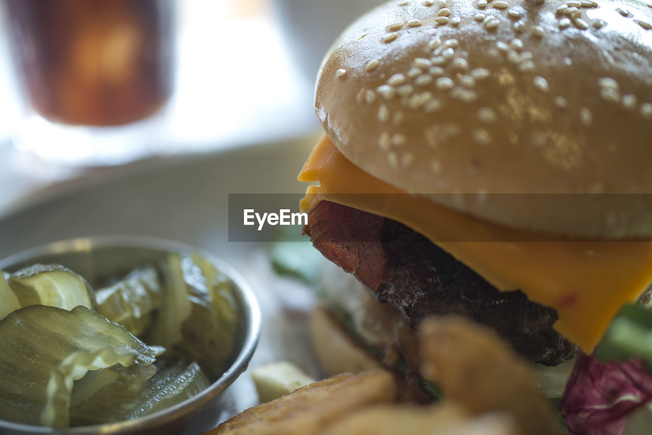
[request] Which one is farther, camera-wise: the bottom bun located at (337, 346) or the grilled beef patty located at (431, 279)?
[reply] The bottom bun.
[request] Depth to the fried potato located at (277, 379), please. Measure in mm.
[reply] 239mm.
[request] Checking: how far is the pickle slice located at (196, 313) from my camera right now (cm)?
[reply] 23.7cm.
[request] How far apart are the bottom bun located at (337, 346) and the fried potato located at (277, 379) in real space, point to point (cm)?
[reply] 2.3cm.
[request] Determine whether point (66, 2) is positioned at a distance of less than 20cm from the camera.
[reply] No.
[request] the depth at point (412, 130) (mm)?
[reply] 202mm.
